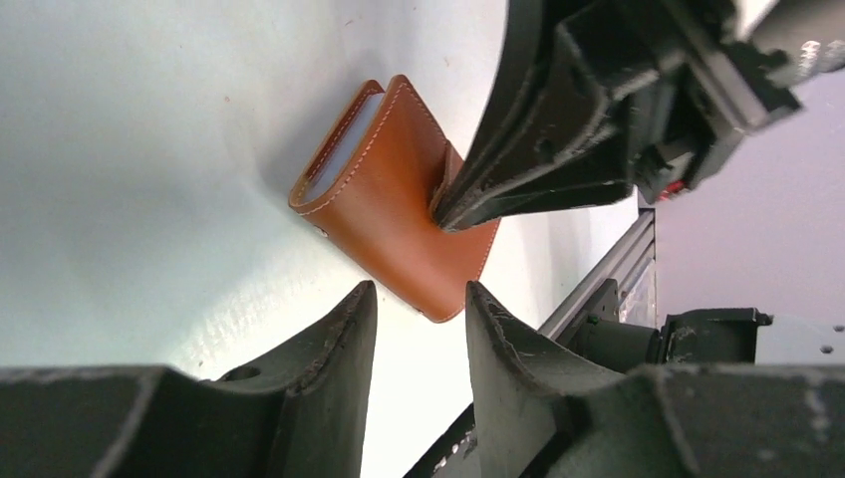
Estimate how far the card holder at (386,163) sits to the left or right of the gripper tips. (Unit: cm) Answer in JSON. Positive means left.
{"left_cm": 1.3}

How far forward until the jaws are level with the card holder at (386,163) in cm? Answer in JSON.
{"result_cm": 4.9}

